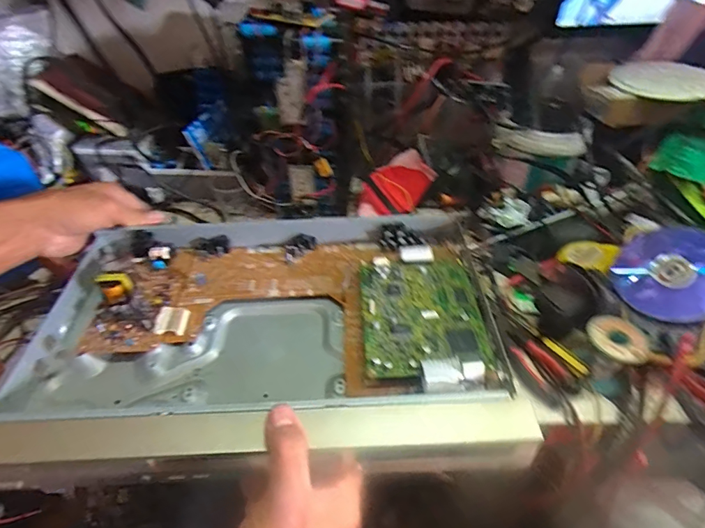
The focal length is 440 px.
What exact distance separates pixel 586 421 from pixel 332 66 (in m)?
0.51

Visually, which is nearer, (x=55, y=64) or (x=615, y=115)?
(x=615, y=115)

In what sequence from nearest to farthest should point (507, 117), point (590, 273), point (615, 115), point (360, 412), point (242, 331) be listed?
1. point (360, 412)
2. point (242, 331)
3. point (590, 273)
4. point (615, 115)
5. point (507, 117)

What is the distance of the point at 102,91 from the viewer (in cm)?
79.6

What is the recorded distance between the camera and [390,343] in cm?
39.9

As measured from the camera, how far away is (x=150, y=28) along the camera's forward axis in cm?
82.6

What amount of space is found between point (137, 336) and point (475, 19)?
65.7 centimetres

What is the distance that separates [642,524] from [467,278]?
34.7cm

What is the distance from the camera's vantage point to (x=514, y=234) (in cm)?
66.1

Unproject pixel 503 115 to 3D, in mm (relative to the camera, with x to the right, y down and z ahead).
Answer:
(245, -239, 712)

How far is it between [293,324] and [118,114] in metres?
0.66

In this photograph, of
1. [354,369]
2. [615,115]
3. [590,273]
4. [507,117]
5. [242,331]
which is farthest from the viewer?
[507,117]

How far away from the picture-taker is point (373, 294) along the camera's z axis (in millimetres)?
442

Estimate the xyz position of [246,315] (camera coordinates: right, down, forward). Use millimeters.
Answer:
(-111, 54, 464)

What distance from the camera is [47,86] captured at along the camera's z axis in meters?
0.76

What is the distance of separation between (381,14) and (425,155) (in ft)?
0.75

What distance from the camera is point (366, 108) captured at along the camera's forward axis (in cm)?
76.6

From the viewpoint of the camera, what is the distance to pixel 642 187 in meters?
0.65

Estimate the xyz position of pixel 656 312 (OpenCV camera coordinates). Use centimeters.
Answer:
(33.8, 5.4, 48.9)

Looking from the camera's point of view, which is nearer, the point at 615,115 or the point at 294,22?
the point at 294,22

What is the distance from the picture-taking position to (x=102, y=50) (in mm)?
897

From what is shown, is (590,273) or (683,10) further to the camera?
(683,10)

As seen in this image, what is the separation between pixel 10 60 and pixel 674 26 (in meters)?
1.11
